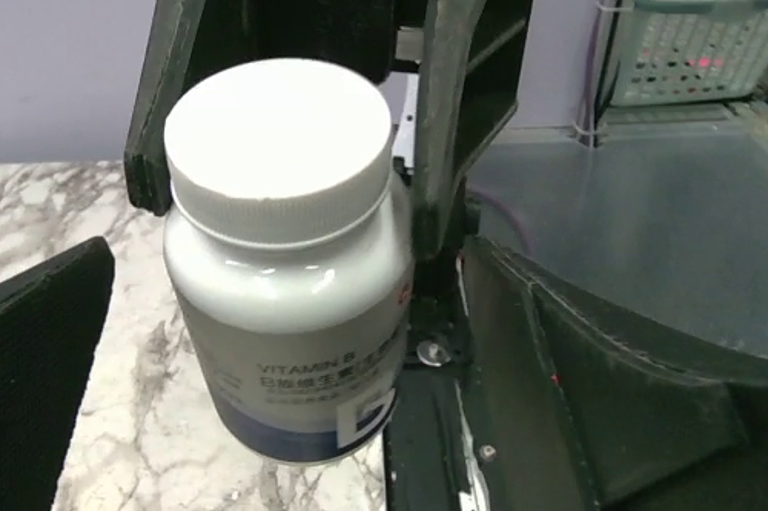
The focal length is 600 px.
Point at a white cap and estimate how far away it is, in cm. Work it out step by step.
Position in the image: (278, 143)
Endpoints: (166, 152), (390, 152)
Size in pixels = 390 - 166 = 224 px
Real size ≈ 3.6 cm
Depth = focal length · real size / size in pixels = 600 · 3.6 / 224 = 9.6 cm
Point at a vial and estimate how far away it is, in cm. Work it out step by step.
Position in the image: (289, 266)
Endpoints: (166, 261), (412, 261)
Size in pixels = 412 - 166 = 246 px
Real size ≈ 4.6 cm
Depth = focal length · real size / size in pixels = 600 · 4.6 / 246 = 11.2 cm
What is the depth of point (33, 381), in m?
0.105
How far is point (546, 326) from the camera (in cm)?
9.9
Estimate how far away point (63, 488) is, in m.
0.454
